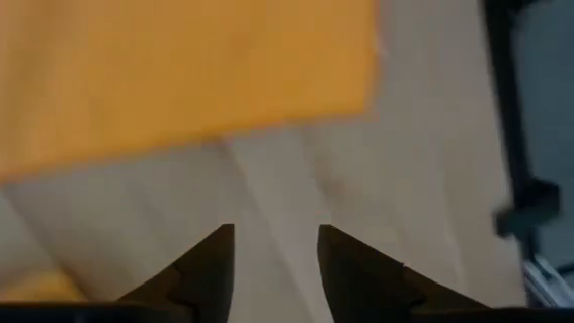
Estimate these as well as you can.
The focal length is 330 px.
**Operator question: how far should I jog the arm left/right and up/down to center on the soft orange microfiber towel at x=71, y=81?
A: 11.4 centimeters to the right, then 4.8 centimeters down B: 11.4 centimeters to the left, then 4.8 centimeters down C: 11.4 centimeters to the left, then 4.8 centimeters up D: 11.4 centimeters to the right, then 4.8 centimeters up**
C: 11.4 centimeters to the left, then 4.8 centimeters up

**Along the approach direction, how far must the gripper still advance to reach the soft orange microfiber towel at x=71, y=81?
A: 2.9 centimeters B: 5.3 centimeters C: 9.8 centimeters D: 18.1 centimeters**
C: 9.8 centimeters

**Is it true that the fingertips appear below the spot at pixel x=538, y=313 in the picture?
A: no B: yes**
A: no

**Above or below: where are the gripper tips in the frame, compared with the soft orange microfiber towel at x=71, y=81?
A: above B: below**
B: below

